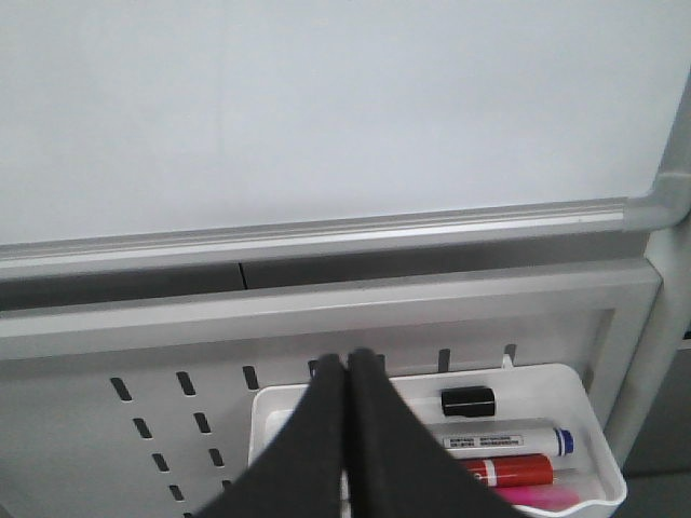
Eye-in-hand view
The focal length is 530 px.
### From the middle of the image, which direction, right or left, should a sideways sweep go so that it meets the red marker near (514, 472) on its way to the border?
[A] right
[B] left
A

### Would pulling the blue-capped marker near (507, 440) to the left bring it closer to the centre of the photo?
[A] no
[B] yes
B

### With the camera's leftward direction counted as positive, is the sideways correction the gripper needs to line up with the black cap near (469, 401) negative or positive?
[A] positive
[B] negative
B

